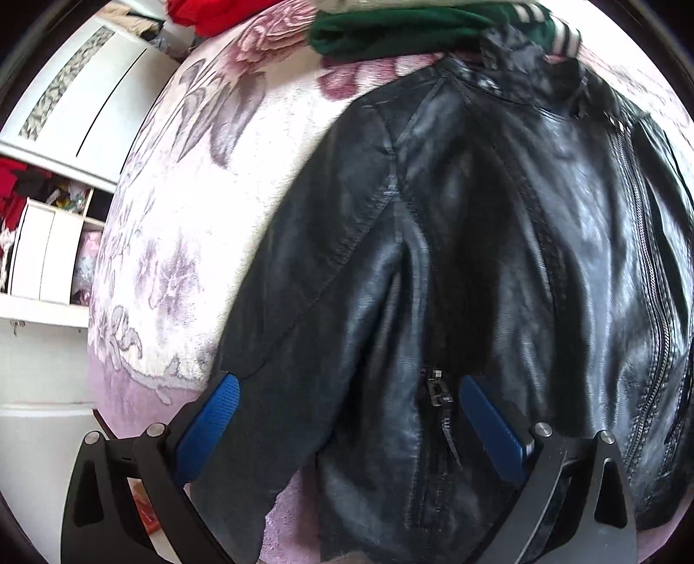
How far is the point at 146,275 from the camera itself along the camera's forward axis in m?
0.325

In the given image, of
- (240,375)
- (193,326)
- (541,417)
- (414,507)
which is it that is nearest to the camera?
(541,417)

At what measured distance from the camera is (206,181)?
294mm

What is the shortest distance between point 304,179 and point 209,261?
142 mm

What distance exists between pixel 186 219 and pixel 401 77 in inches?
12.20

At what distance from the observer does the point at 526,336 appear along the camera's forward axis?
125mm

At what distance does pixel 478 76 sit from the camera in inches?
6.73

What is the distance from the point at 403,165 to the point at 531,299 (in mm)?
129

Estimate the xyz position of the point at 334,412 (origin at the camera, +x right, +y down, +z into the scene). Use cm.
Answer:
(-1.2, 8.2, 16.3)

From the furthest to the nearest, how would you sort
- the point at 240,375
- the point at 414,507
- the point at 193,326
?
1. the point at 193,326
2. the point at 240,375
3. the point at 414,507

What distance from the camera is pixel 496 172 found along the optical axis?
0.492 ft

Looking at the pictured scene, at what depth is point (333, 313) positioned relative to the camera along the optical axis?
170 millimetres

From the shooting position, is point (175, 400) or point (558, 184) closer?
point (558, 184)

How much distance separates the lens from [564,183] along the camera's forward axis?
0.131 meters

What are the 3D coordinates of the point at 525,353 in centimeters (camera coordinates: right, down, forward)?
(9.8, 3.7, 12.4)

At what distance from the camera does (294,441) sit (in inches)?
6.40

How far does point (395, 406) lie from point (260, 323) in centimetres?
11.6

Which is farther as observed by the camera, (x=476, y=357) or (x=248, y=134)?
(x=248, y=134)

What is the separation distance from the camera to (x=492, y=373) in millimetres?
133

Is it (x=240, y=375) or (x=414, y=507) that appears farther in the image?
(x=240, y=375)

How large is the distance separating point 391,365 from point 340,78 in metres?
0.309

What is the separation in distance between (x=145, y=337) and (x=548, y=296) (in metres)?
0.462

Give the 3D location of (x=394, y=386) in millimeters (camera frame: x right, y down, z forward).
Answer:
(27, 62, 160)
